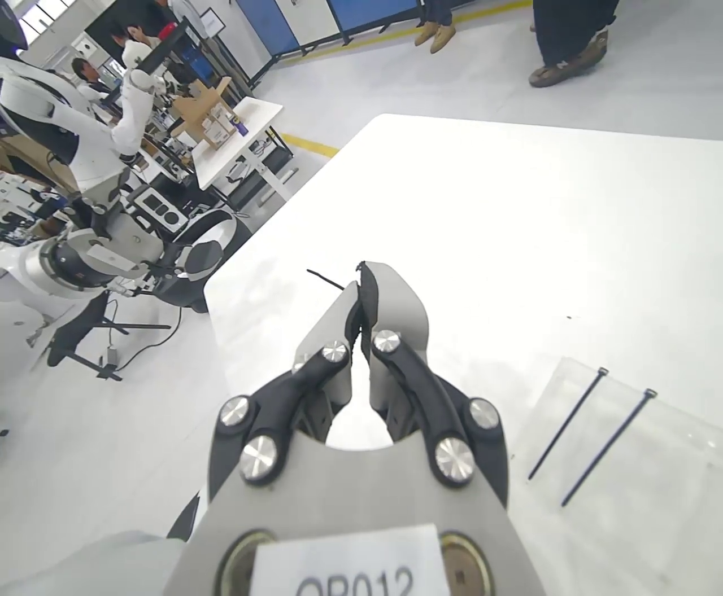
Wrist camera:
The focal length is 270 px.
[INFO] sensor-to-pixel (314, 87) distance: 9.6 feet
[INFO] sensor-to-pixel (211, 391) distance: 4.9 feet
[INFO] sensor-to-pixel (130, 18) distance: 9.5 feet
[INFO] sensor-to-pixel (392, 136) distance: 1.7 feet
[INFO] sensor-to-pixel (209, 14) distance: 10.2 feet
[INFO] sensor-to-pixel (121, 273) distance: 1.0 feet
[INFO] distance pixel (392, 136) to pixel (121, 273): 1.6 feet
